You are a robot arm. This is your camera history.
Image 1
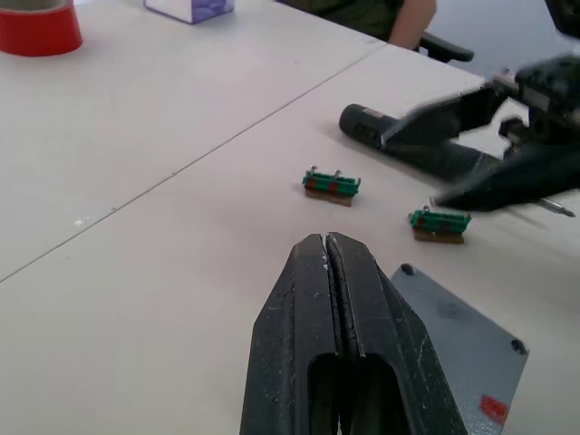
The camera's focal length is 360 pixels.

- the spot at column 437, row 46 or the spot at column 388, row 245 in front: the spot at column 388, row 245
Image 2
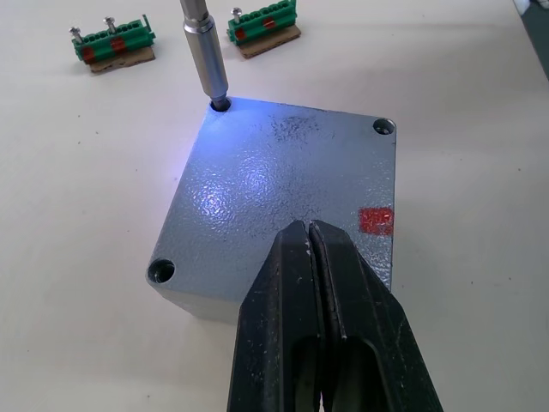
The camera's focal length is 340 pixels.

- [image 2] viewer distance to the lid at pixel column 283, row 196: 11.3 centimetres
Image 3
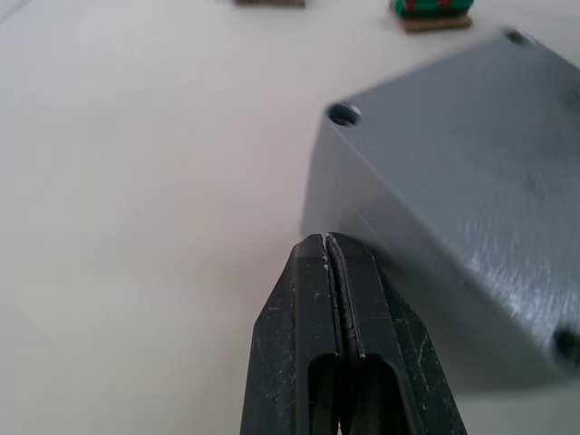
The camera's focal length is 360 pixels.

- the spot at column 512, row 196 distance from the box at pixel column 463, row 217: 1.3 centimetres
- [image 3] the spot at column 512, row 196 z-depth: 7.2 centimetres
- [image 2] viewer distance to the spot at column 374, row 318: 6.1 centimetres
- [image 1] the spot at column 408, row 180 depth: 35.8 centimetres
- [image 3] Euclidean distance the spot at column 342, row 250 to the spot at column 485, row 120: 4.7 centimetres
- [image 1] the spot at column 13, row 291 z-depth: 21.4 centimetres
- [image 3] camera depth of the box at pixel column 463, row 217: 7.0 centimetres
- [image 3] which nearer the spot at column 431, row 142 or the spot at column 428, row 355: the spot at column 428, row 355
